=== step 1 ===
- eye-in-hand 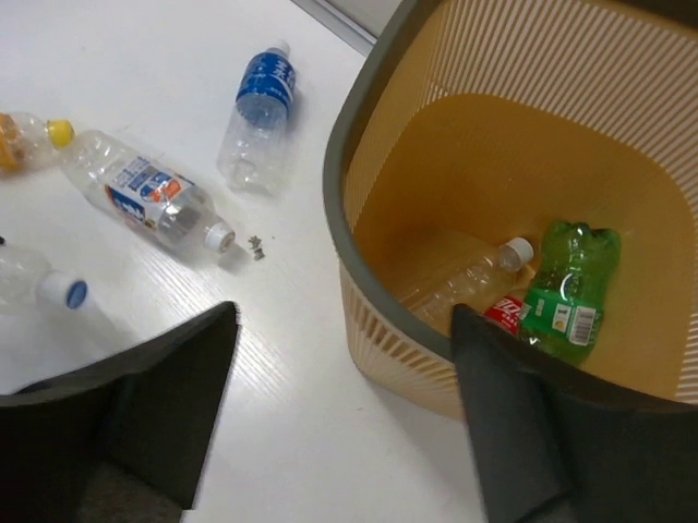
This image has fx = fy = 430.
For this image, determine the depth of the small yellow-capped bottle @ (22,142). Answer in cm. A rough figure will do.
47

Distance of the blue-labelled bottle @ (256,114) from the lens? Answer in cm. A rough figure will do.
52

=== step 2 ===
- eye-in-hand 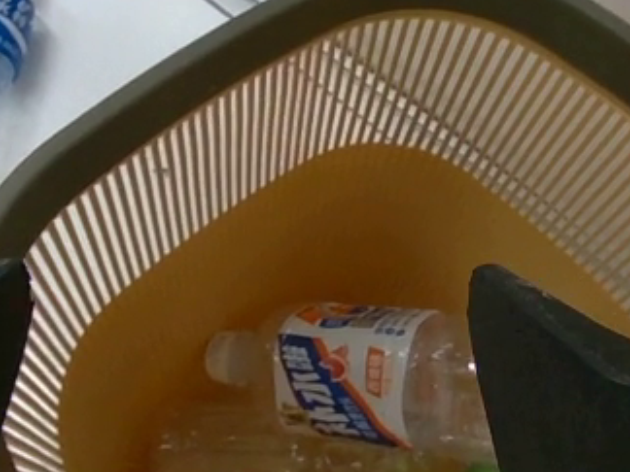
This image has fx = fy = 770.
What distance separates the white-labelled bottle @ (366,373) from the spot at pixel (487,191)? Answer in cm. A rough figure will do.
10

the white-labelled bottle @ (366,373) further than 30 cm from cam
yes

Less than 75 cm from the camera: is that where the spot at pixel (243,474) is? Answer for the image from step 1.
yes

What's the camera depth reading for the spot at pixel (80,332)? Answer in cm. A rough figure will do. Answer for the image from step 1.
42

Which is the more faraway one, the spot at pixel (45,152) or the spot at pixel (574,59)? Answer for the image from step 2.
spot at pixel (574,59)

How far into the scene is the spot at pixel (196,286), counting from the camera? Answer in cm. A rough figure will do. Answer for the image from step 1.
45

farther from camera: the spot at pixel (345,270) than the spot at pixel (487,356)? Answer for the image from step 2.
yes

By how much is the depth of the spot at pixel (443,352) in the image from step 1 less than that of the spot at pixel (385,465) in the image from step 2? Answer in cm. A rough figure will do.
23

